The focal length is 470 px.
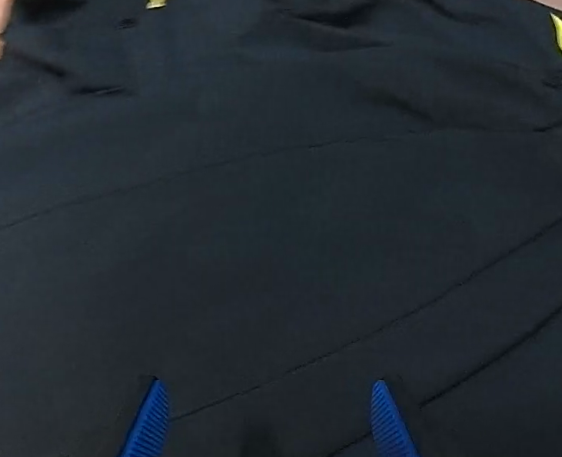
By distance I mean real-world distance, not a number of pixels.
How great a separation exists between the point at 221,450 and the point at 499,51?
0.287 metres

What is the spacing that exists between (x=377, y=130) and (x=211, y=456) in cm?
16.3

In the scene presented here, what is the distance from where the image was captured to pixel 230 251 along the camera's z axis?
7.54 inches

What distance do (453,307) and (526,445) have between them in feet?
0.200

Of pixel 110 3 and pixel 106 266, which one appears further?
pixel 110 3

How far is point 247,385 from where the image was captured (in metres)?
0.163

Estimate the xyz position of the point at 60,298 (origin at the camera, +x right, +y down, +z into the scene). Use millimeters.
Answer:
(-94, 29, 185)

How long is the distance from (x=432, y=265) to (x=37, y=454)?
17.3 cm

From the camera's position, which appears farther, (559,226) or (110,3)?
(110,3)

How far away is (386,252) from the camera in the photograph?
186mm

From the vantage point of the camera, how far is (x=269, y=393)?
0.161 m

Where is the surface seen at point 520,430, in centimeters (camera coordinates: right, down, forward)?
(8.9, 7.3, 14.6)

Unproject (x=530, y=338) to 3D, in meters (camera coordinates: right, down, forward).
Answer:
(0.100, 0.042, 0.166)

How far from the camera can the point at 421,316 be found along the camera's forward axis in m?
0.172

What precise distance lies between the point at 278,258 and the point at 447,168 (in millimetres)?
90

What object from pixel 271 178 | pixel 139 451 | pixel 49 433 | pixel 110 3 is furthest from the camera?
pixel 110 3

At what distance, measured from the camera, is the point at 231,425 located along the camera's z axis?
0.156 m

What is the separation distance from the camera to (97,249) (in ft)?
0.647

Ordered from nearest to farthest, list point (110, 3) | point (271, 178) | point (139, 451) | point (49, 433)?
point (139, 451) → point (49, 433) → point (271, 178) → point (110, 3)

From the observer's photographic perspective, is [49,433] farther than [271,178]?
No

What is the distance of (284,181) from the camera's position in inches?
8.24

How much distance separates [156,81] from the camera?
25.9cm

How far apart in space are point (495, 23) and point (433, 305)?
238 millimetres
